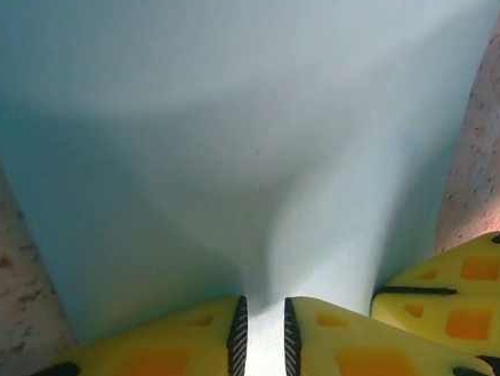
What lateral offset separates the paper located at (238, 53) from the gripper's fingertips?
0.4 cm left

Looking through the wrist camera, do I go up or down to face the paper located at (238, 53) head-on?
up

